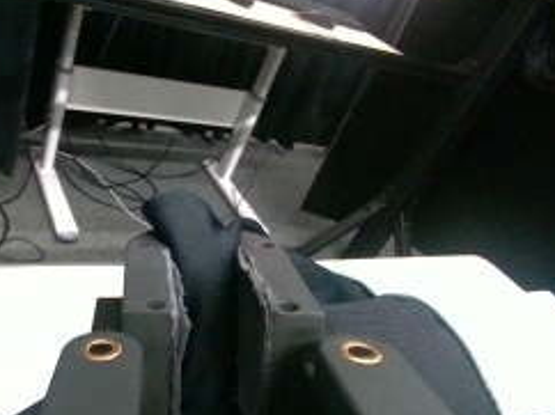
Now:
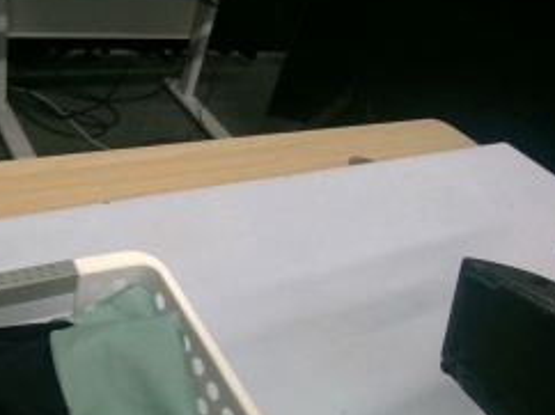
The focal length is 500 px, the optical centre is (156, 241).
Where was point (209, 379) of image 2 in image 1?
out of view
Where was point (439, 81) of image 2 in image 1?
[473, 200]
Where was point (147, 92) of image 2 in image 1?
[186, 171]
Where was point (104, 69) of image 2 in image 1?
[147, 144]
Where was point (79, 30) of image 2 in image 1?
[131, 109]
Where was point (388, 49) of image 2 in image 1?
[426, 163]
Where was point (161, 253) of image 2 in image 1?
hidden
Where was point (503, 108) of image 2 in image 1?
[538, 238]
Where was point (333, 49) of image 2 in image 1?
[372, 156]
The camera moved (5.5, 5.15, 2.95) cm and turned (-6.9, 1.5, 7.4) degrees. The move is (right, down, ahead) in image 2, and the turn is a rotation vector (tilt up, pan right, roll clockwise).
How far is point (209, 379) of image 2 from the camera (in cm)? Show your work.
Same point in image 1: out of view, so can't triangulate
Estimated depth ≈ 23.7 cm
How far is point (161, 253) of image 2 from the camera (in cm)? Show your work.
Same point in image 1: hidden, so can't triangulate
Estimated depth ≈ 38.8 cm
